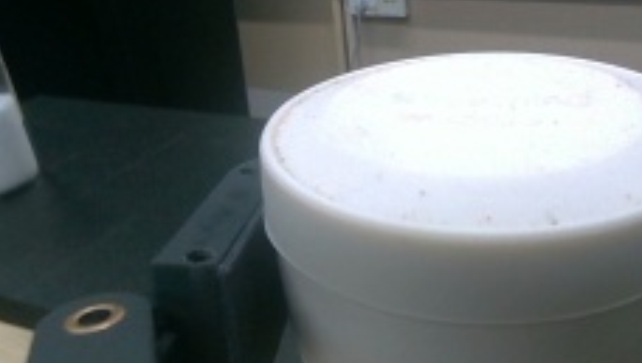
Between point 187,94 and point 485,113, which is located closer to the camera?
point 485,113

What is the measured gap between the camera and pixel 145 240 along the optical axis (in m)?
0.284

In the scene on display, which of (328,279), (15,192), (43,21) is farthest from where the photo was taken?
(43,21)

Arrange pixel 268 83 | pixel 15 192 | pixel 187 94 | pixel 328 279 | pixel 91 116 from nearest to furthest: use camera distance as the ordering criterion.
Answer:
pixel 328 279
pixel 15 192
pixel 91 116
pixel 187 94
pixel 268 83

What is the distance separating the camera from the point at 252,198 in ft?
0.285

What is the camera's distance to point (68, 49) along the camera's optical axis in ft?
4.990

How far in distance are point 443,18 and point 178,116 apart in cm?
121.2

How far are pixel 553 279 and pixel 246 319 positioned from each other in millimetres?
39

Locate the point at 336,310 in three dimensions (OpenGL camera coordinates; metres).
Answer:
(0.002, -0.013, -0.065)

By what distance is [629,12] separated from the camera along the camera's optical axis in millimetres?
1268

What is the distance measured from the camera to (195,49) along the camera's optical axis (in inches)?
60.50

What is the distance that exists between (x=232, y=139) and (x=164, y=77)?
132.7cm

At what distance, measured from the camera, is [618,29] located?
1.299 m

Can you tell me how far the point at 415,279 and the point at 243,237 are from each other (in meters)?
0.028

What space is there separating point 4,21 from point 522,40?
3.808ft

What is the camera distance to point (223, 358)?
74 millimetres

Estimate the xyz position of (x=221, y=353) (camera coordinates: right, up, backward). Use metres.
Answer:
(-0.011, -0.020, -0.074)

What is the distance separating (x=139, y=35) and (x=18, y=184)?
1301 mm

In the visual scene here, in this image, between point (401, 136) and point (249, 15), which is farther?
point (249, 15)

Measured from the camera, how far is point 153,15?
1.549m

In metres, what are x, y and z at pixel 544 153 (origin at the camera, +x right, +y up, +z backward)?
(0.024, 0.003, -0.062)

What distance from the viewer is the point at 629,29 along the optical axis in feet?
4.220
